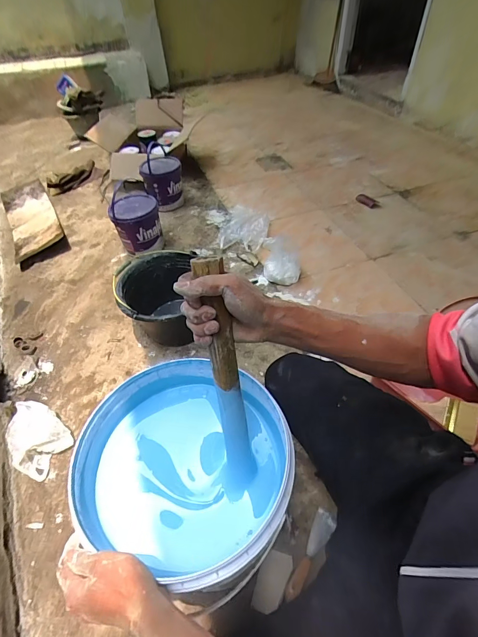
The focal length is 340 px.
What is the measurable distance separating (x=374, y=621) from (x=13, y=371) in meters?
1.097

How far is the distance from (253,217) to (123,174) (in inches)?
32.50

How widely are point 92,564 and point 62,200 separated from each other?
1.785m

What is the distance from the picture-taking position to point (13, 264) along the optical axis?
1.404 m

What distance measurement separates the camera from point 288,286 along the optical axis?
3.987 ft

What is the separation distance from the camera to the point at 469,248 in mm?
1326

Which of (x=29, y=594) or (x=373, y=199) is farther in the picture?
(x=373, y=199)

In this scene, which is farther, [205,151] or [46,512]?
[205,151]

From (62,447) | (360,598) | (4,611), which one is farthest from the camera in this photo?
(62,447)

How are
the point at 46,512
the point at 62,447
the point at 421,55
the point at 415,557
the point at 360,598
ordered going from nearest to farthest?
the point at 415,557
the point at 360,598
the point at 46,512
the point at 62,447
the point at 421,55

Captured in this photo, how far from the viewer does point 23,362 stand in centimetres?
107.6

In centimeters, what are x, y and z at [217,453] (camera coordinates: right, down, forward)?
(-3.4, 21.4, 53.9)

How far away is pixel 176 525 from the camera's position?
478mm

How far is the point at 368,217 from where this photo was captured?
1528 mm

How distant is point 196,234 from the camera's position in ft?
4.863

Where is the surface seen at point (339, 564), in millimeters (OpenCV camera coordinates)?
(139, 340, 471)

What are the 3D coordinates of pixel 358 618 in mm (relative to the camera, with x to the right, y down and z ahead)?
(148, 370, 421)

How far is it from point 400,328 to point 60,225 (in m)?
1.596

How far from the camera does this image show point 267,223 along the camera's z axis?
149.5cm

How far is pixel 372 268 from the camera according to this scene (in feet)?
4.182

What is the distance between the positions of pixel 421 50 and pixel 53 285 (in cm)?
240.4

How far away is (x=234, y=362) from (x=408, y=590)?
12.05 inches

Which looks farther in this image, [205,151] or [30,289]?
[205,151]
